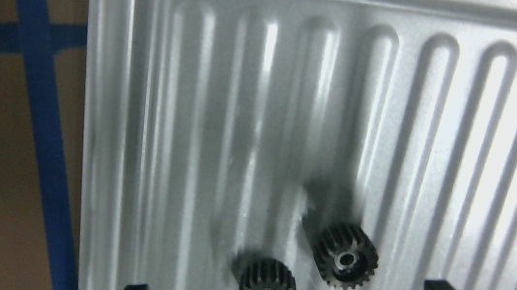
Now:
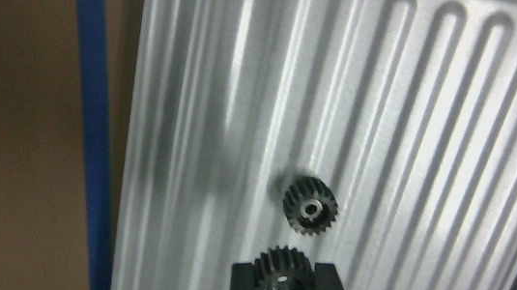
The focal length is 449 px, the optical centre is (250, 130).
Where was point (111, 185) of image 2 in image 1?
[78, 251]
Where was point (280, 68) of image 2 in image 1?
[249, 119]
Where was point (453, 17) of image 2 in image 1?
[445, 51]
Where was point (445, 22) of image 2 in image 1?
[436, 57]
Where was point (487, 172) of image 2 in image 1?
[502, 223]
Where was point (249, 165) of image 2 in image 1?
[225, 226]
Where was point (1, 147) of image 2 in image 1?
out of view
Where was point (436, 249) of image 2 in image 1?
out of view
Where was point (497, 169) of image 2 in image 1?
[513, 219]
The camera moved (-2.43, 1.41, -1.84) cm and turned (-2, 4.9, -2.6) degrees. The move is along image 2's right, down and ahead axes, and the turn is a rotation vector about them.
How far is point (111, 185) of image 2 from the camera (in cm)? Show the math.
In image 1: (78, 251)
Lens distortion: small
Without the rotation = (78, 251) rotated by (2, -4.9, 2.6) degrees = (29, 230)
Disparity in x = 29 - 111 = -82 px
Pixels from centre = 29 - 250 = -221 px
Depth = (focal length × move right - pixels from centre × move ahead) / disparity = (449 × (-2.43) - (-221) × (-1.84)) / (-82) = (-1091.07 - 406.64) / (-82) = -1497.71 / (-82) = 18.3 cm
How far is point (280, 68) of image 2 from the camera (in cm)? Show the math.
In image 1: (249, 119)
Lens distortion: small
Without the rotation = (249, 119) rotated by (2, -4.9, 2.6) degrees = (211, 102)
Disparity in x = 211 - 280 = -69 px
Pixels from centre = 211 - 250 = -39 px
Depth = (focal length × move right - pixels from centre × move ahead) / disparity = (449 × (-2.43) - (-39) × (-1.84)) / (-69) = (-1091.07 - 71.76) / (-69) = -1162.83 / (-69) = 16.9 cm
